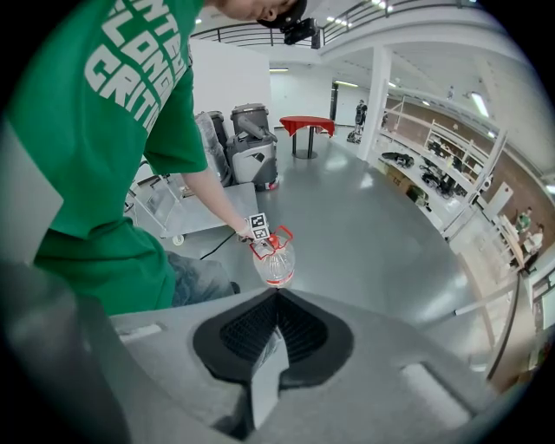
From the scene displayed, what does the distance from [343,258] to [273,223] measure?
78.2 centimetres

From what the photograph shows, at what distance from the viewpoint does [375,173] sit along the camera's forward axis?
205.4cm

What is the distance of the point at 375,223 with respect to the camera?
4.350 feet

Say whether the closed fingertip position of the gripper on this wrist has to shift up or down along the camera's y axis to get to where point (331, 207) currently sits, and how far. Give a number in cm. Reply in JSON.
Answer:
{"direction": "up", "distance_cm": 24.9}

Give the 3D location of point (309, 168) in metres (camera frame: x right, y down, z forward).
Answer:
(0.523, -0.961, 2.157)

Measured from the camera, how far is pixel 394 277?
3.001 feet

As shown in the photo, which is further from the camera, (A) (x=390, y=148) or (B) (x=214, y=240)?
(A) (x=390, y=148)

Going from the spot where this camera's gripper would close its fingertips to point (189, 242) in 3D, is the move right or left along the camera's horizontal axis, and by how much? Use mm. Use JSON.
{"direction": "left", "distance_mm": 947}

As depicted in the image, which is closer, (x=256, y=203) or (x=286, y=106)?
(x=256, y=203)

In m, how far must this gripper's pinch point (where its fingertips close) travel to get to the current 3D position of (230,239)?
1.264

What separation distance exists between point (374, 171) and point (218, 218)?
9.112ft

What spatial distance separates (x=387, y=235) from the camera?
3.961 ft

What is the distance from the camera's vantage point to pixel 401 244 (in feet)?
3.640

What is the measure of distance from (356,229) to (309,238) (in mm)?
550

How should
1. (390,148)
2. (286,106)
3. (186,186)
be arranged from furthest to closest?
1. (286,106)
2. (390,148)
3. (186,186)

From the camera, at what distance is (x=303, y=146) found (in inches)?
113.00

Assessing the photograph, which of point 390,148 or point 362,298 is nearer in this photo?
point 362,298

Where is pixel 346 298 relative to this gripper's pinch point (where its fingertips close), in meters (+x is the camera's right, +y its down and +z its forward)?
(0.533, 0.531, 0.774)

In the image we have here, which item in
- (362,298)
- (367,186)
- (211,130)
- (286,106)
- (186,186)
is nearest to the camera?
(362,298)

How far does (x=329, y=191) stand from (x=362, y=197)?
1.553 feet

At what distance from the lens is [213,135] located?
130.4cm

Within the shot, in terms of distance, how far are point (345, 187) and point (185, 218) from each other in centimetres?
210.9

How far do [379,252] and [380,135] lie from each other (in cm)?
265.0

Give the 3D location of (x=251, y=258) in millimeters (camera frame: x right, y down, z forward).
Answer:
(-241, 311, 1137)

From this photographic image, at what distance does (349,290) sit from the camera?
91.4 centimetres

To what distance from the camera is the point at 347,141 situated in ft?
13.167

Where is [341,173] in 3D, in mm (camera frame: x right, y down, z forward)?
(1066, -875, 2053)
